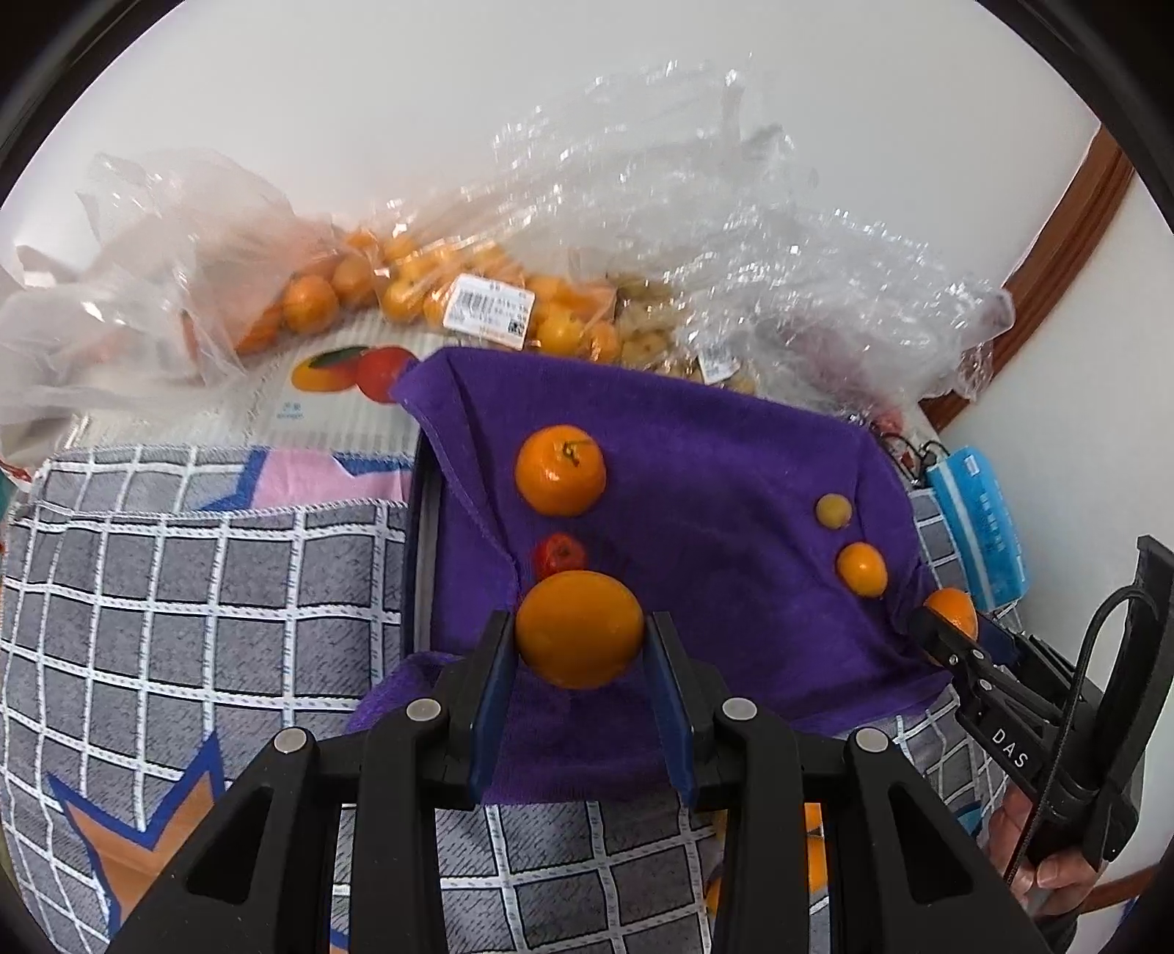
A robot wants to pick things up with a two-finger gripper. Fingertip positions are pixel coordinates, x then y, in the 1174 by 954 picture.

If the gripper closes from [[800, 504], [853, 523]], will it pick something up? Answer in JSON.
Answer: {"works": true}

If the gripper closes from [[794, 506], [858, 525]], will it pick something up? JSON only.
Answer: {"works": true}

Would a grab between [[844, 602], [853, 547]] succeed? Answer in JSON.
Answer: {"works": true}

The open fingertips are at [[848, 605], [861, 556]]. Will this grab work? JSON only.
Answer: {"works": true}

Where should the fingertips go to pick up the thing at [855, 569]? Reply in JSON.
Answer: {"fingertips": [[853, 534], [854, 625]]}

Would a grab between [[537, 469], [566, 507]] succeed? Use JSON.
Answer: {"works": false, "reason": "too_narrow"}

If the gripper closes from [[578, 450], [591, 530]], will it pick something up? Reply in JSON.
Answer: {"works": true}

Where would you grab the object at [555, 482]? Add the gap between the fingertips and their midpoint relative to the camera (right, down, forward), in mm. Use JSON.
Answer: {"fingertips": [[495, 463], [615, 513]], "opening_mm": 64, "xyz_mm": [-12, -11, 221]}

